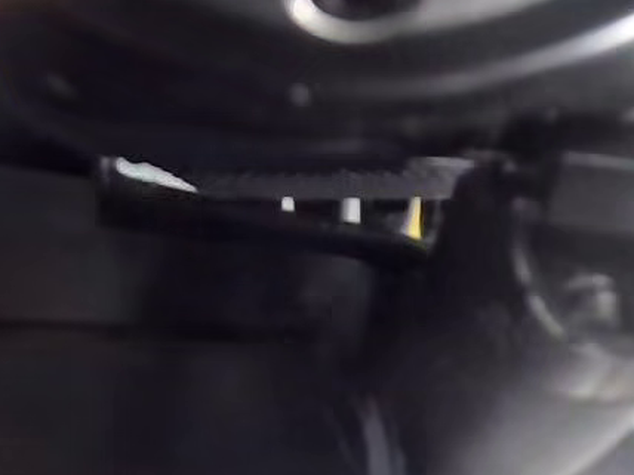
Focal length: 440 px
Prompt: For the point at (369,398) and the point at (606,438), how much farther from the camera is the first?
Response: 0.028 m

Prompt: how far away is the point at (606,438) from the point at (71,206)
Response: 0.100 m

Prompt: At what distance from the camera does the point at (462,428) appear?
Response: 0.068 m

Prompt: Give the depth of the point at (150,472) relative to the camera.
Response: 0.076 m

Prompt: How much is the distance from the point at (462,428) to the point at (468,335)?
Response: 0.018 m

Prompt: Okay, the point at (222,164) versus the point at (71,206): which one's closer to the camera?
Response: The point at (222,164)

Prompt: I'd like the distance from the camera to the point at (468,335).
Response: 0.062 m

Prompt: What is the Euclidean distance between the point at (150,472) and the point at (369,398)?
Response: 0.042 m

